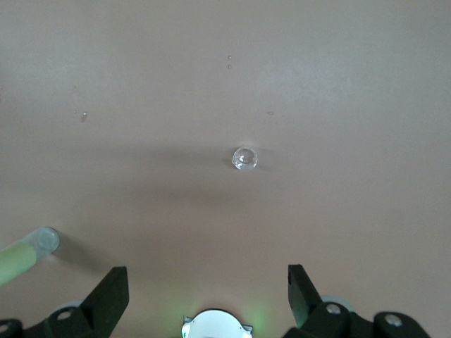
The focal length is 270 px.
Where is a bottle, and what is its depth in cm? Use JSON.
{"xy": [28, 254], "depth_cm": 63.5}
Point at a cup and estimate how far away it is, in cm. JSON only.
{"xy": [244, 158], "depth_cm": 63.2}
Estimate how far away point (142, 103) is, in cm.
62.9
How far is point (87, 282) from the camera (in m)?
0.754
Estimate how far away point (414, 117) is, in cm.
57.3
